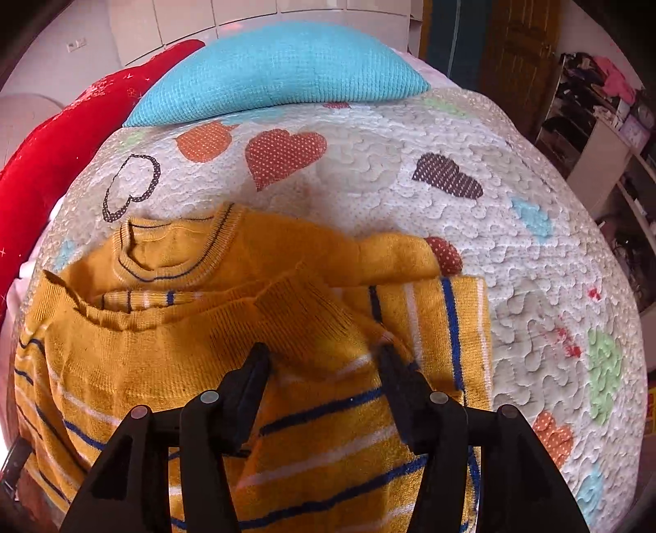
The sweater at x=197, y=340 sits 4.6 inches from the camera.
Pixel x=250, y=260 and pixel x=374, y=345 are 3.6 inches apart.
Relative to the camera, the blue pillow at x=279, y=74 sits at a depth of 9.2 inches.
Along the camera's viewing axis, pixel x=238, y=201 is 8.3 inches out.
